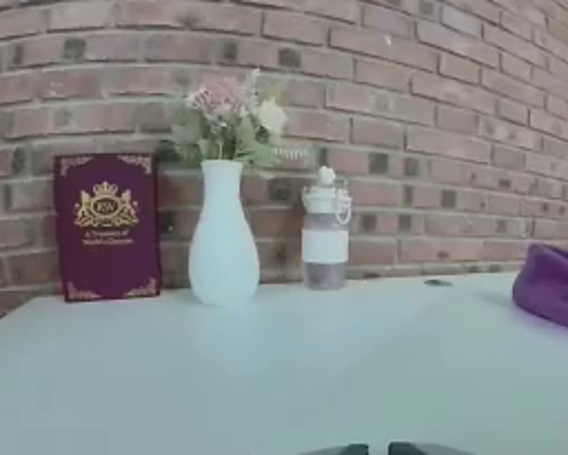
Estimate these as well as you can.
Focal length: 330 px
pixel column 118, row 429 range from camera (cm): 21
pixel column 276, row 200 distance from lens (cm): 61
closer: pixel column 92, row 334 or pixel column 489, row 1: pixel column 92, row 334
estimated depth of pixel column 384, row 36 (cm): 62
